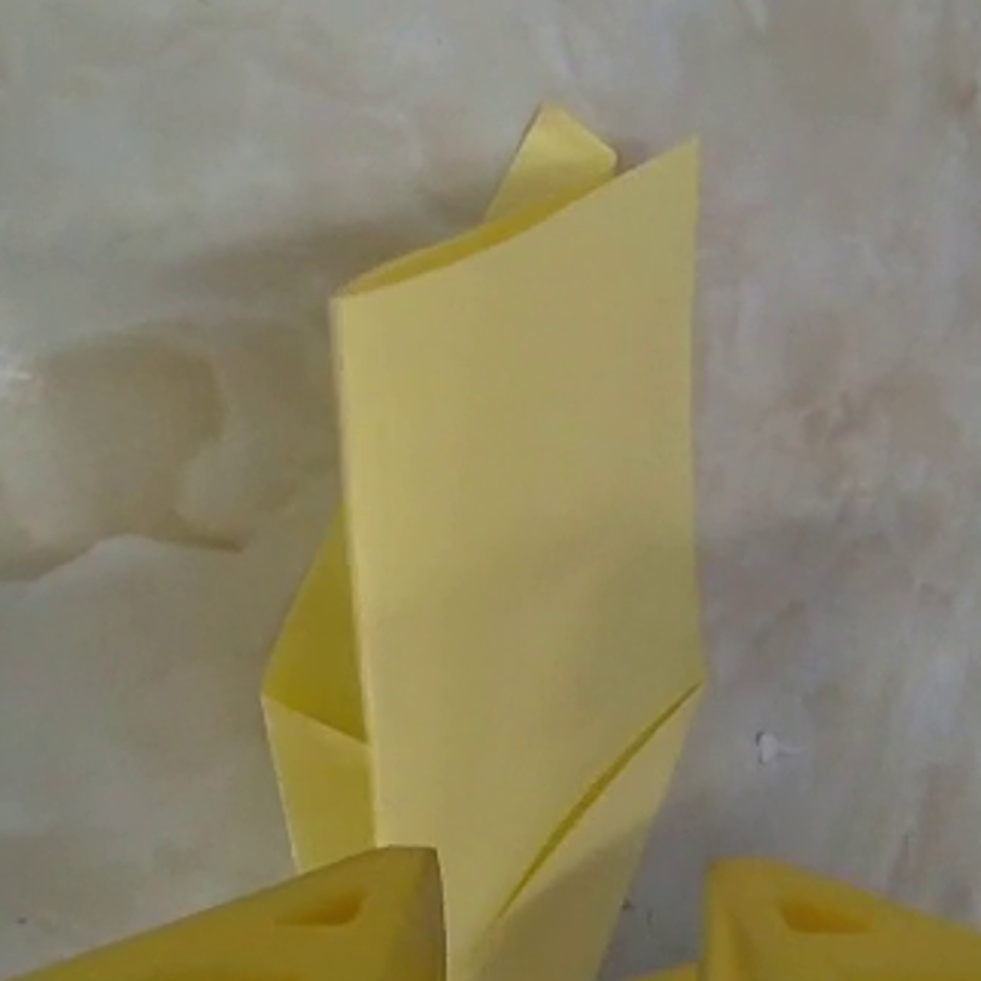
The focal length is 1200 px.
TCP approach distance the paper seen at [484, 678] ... 6.9 centimetres.
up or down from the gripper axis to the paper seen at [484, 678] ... Down.
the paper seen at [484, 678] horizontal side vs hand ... Left.
